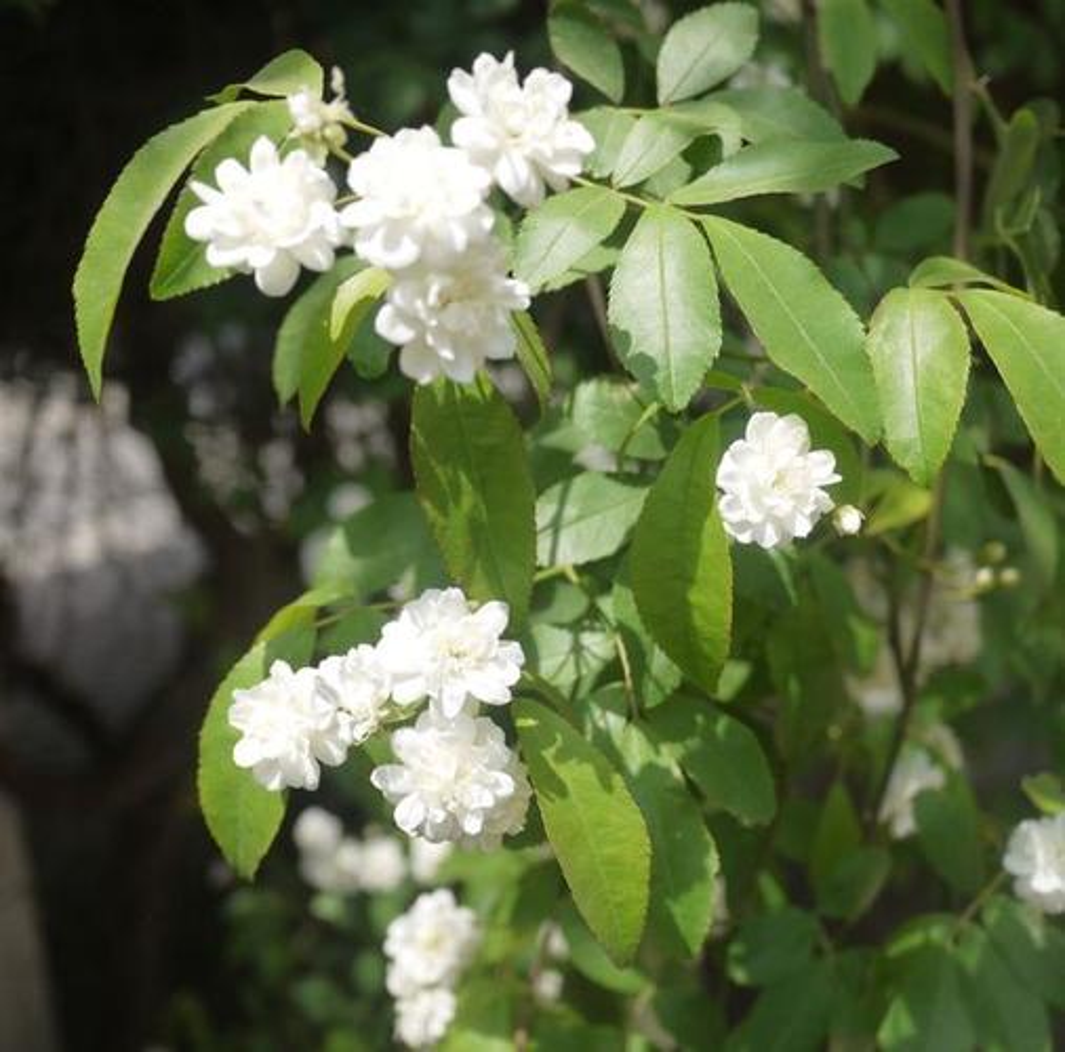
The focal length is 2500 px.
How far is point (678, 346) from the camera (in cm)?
40.6
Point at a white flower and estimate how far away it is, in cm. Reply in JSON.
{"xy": [268, 217], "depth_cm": 39.5}
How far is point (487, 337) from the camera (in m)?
0.38
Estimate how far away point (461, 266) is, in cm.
37.6
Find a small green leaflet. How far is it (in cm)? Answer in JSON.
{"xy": [133, 224], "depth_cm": 41.9}
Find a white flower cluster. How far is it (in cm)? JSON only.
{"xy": [405, 211], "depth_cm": 37.0}
